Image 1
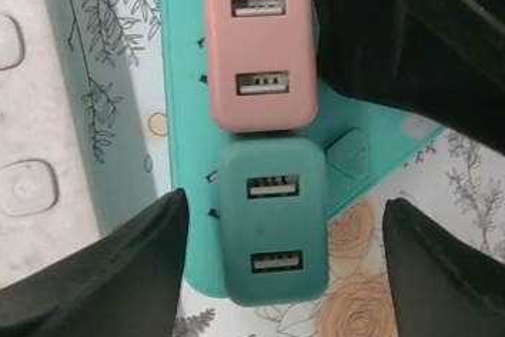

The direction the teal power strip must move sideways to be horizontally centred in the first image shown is left.
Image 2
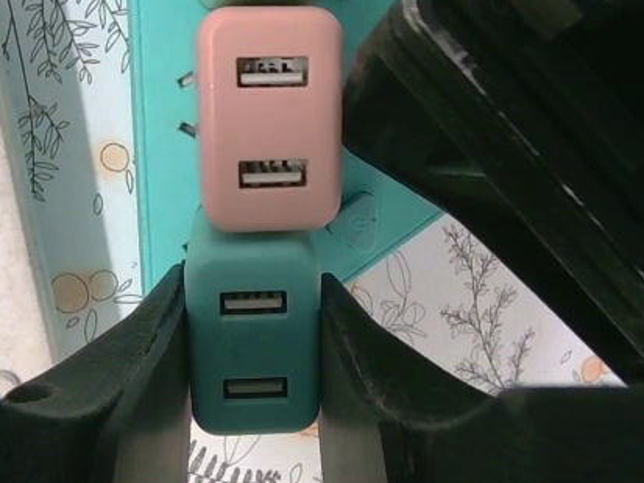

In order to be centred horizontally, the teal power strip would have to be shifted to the right.
